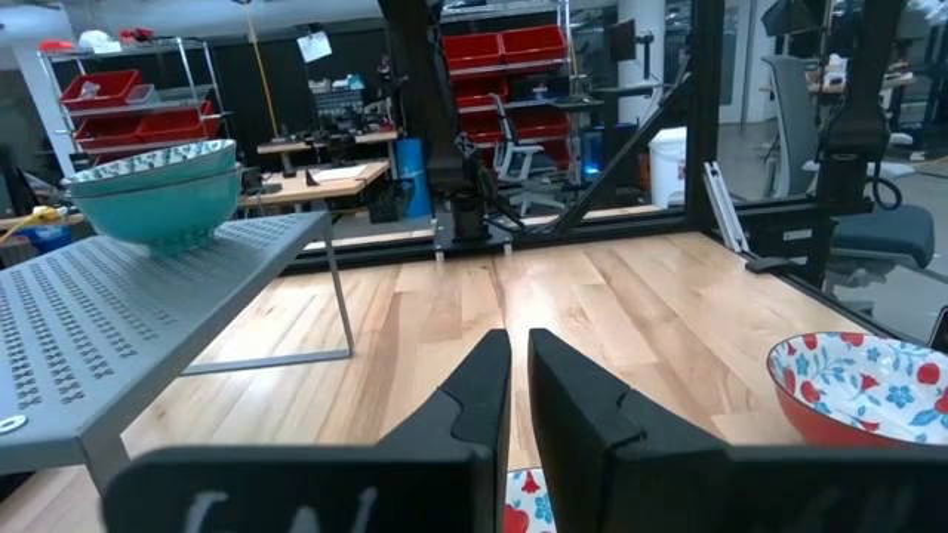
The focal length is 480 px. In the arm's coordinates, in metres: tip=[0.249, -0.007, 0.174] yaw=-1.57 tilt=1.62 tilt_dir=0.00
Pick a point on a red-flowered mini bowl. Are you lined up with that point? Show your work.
Red-flowered mini bowl: at (861, 382)
Spot straight below the gripper: below the picture
Offset right in the picture ≈ 0.251 m
Offset up in the picture ≈ 0.204 m
Picture right, in the arm's axes = (cos(yaw), sin(yaw)) = (cos(-1.57), sin(-1.57)) = (0.001, -1.000)
Picture up, in the arm's axes = (-sin(yaw), cos(yaw)) = (1.000, 0.001)
Move = offset right · picture right + offset up · picture up = 0.251 · (0.001, -1.000) + 0.204 · (1.000, 0.001) = (0.204, -0.251) m
Target = tip + move = (0.249, -0.007) + (0.204, -0.251) = (0.453, -0.258) m
Distance to move = √(0.204² + (-0.251)²) = 0.323 m
Lined up (within 0.02 m)? 0.323 ≥ 0.02, so no
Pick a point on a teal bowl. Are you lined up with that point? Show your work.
Teal bowl: at (166, 216)
Spot straight below the gripper: below the picture
Offset right in the picture ≈ -0.233 m
Offset up in the picture ≈ 0.234 m
Picture right, in the arm's axes = (cos(yaw), sin(yaw)) = (cos(-1.57), sin(-1.57)) = (0.001, -1.000)
Picture up, in the arm's axes = (-sin(yaw), cos(yaw)) = (1.000, 0.001)
Move = offset right · picture right + offset up · picture up = -0.233 · (0.001, -1.000) + 0.234 · (1.000, 0.001) = (0.234, 0.233) m
Target = tip + move = (0.249, -0.007) + (0.234, 0.233) = (0.483, 0.226) m
Distance to move = √(0.234² + 0.233²) = 0.330 m
Lined up (within 0.02 m)? 0.330 ≥ 0.02, so no
